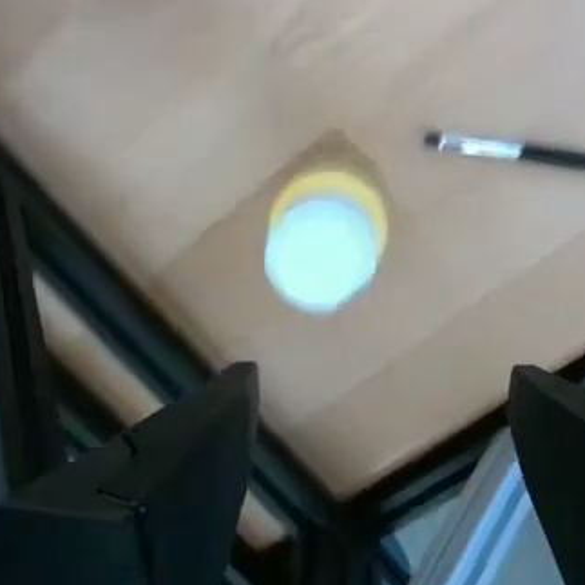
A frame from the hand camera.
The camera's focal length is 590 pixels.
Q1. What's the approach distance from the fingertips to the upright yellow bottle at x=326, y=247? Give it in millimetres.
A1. 38 millimetres

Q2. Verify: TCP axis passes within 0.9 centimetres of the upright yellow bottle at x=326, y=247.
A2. no

